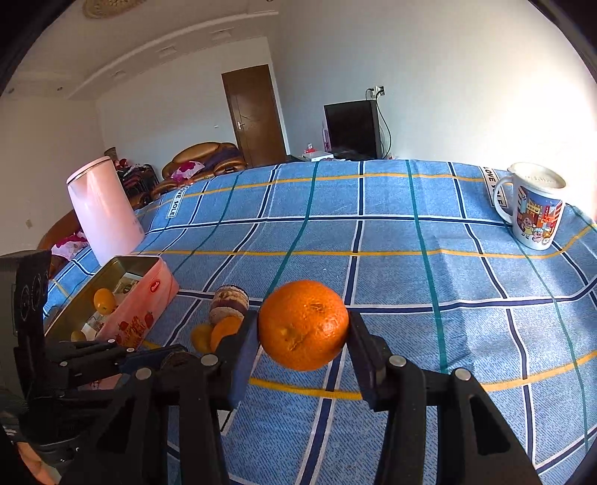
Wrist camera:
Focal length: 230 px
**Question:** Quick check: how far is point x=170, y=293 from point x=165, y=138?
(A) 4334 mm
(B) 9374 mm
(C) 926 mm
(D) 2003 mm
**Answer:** (A)

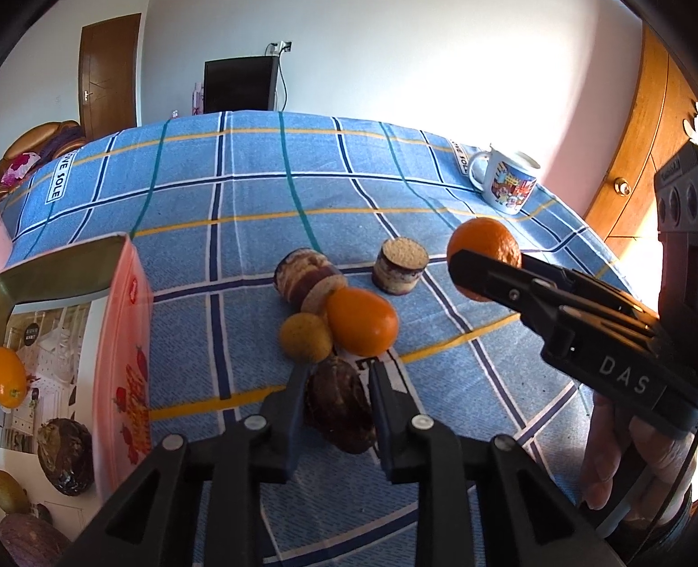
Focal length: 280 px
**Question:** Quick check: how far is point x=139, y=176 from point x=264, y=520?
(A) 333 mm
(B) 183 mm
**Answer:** (A)

